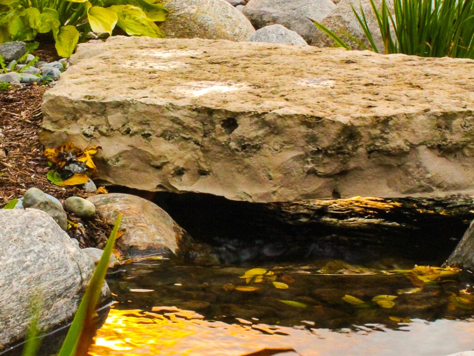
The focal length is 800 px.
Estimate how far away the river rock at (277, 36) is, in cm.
502.7
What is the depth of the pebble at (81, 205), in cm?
279.7
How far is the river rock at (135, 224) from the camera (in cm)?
281.8
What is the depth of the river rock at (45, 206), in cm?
269.5
